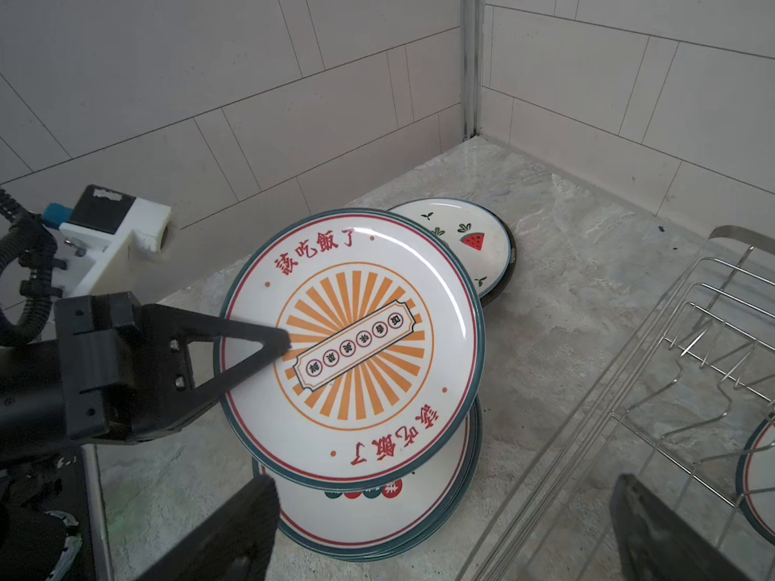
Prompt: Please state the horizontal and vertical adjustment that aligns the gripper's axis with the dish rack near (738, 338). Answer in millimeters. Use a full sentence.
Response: The gripper should go 341 mm to the right and 125 mm down.

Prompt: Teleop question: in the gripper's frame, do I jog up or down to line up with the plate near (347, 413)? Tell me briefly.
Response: Move the gripper down.

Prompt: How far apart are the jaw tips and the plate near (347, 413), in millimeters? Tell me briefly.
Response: Approximately 157 mm.

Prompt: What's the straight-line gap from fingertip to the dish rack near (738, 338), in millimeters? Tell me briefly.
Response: My estimate: 447 mm.

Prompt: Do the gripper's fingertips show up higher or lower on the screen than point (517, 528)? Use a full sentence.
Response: The gripper's fingertips are higher in the 2D image.

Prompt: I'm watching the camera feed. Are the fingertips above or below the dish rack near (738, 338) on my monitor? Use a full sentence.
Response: The fingertips appear below the dish rack near (738, 338) in the shot.

